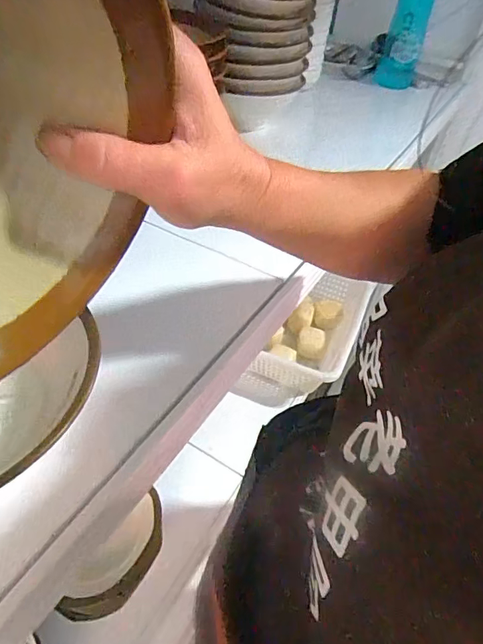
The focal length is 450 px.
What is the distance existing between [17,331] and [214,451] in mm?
605

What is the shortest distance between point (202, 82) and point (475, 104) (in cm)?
115.1

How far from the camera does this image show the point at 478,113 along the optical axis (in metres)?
1.117

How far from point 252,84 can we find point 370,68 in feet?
1.672

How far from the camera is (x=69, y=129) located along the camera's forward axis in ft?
0.606

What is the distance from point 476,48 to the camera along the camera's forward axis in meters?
1.027

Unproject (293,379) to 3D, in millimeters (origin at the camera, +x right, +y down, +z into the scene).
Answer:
(98, 109, 882)

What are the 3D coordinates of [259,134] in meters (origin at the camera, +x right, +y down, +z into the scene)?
(0.030, -0.340, 0.800)

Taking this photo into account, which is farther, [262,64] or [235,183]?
[262,64]

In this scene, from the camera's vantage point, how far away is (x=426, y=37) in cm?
98.1

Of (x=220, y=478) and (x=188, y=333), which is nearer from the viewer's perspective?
(x=188, y=333)

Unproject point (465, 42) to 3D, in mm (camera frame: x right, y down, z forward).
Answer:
(500, -631, 1013)

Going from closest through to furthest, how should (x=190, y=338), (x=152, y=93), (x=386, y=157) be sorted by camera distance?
(x=152, y=93) < (x=190, y=338) < (x=386, y=157)

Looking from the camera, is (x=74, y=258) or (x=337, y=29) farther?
(x=337, y=29)

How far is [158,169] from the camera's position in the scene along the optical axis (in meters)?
0.189

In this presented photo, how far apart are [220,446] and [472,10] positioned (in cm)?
106.4

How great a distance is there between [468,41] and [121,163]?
1.150 metres

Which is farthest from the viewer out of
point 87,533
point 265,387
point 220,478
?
point 265,387

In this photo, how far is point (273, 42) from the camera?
62.9cm

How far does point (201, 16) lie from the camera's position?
1.974ft

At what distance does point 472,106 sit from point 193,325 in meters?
1.066

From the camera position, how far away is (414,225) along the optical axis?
32.7 centimetres

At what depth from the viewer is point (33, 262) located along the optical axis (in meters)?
0.208
